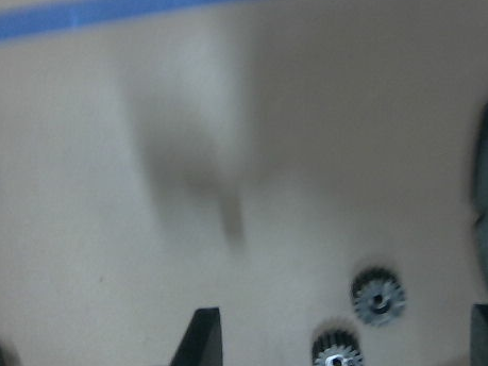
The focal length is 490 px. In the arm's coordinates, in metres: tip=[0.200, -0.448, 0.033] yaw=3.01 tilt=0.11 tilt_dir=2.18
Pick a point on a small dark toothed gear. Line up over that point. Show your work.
Small dark toothed gear: at (377, 292)
Spot straight below the gripper: (327, 264)
Offset right in the image ≈ 0.019 m
Offset up in the image ≈ -0.010 m
Image right, in the arm's axes = (cos(yaw), sin(yaw)) = (cos(3.01), sin(3.01)) = (-0.991, 0.131)
Image up, in the arm's axes = (-sin(yaw), cos(yaw)) = (-0.131, -0.991)
Move = offset right × image right + offset up × image up = 0.019 × (-0.991, 0.131) + (-0.010) × (-0.131, -0.991) = (-0.018, 0.012) m
Target = tip + move = (0.200, -0.448) + (-0.018, 0.012) = (0.182, -0.436) m
Distance to move = √((-0.018)² + 0.012²) = 0.022 m
Lined up to begin with (within 0.02 m)? 0.022 ≥ 0.02, so no
